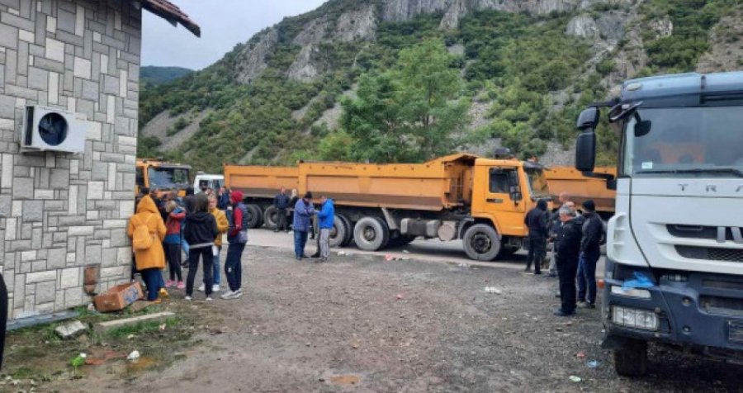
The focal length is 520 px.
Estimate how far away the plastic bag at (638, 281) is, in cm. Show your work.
Opposite edges: (622, 283), (654, 283)
Physical span: about 27.5 cm
Apparent span = 654 - 622 = 32 px
Distance from the camera = focal length * physical span / apparent span = 520 * 27.5 / 32 = 446.9 cm
